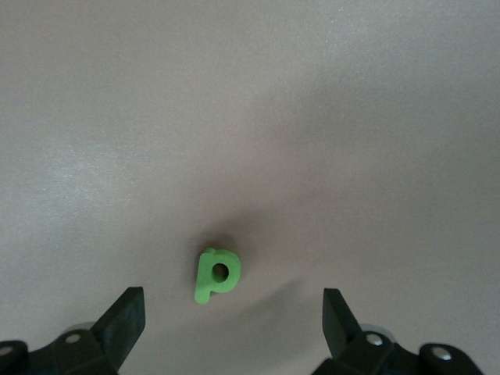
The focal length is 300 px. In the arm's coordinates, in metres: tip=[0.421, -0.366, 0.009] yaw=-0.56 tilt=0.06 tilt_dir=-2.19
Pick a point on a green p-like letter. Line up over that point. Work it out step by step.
Green p-like letter: pixel (219, 266)
Spot straight below the gripper: (235, 288)
Error right in the image ≈ -0.009 m
Error up in the image ≈ 0.016 m
Image right, in the arm's axes = (cos(yaw), sin(yaw)) = (cos(-0.56), sin(-0.56)) = (0.847, -0.531)
Image up, in the arm's axes = (-sin(yaw), cos(yaw)) = (0.531, 0.847)
Move = error right · image right + error up · image up = -0.009 · (0.847, -0.531) + 0.016 · (0.531, 0.847) = (0.001, 0.018) m
New position = tip + move = (0.421, -0.366) + (0.001, 0.018) = (0.422, -0.348) m
Length of the move = √(0.001² + 0.018²) = 0.018 m
Lined up already (within 0.02 m)? 0.018 < 0.02, so yes
